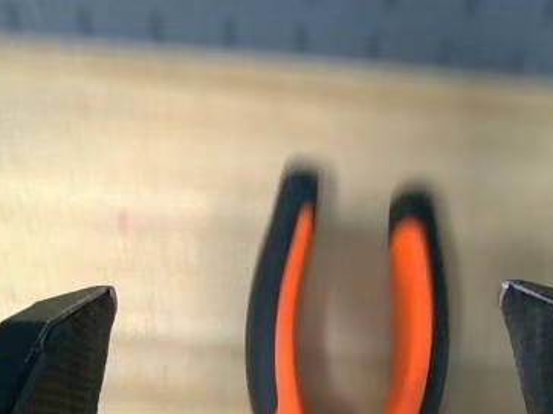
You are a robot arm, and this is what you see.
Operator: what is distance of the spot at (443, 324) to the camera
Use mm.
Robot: around 167 millimetres
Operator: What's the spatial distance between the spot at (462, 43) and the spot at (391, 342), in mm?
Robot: around 110 millimetres
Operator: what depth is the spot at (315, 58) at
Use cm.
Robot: around 22.5 centimetres
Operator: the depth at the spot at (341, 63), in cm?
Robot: around 22.6 centimetres
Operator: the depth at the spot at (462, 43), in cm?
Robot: around 21.8 centimetres
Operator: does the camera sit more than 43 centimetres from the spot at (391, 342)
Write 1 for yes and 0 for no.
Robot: 0
